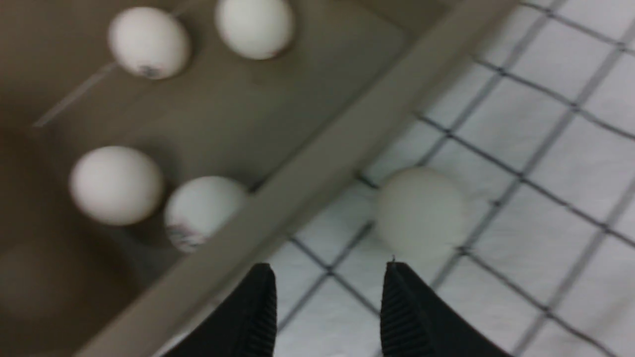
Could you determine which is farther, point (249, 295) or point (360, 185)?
point (360, 185)

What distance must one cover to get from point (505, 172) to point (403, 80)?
4.06 inches

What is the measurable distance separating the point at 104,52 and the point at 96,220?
0.110 meters

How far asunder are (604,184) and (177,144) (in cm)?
21.7

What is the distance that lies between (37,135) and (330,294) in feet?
0.660

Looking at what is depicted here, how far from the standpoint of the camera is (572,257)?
196mm

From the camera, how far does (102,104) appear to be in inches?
10.67

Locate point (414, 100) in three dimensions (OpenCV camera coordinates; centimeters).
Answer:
(3.0, -2.6, 13.9)

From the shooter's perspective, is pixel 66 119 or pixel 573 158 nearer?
pixel 573 158

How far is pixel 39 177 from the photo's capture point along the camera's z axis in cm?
24.2

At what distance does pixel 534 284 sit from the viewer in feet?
0.636

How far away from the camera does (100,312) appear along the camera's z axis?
0.185m

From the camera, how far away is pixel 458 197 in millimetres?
215

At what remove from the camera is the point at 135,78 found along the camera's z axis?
0.904 feet

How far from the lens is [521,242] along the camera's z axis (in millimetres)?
202

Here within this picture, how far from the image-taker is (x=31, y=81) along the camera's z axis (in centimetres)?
26.2

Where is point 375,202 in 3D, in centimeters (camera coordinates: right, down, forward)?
(2.7, 0.9, 21.4)

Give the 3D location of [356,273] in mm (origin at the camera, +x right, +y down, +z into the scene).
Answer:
(17, 42, 208)

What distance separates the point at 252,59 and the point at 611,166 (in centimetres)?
19.7

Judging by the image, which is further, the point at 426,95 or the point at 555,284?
the point at 555,284

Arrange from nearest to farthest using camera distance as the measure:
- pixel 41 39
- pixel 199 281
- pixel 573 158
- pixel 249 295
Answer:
pixel 249 295 → pixel 199 281 → pixel 573 158 → pixel 41 39

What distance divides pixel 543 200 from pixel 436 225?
0.050 meters

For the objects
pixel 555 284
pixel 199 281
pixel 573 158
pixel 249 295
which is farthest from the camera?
pixel 573 158
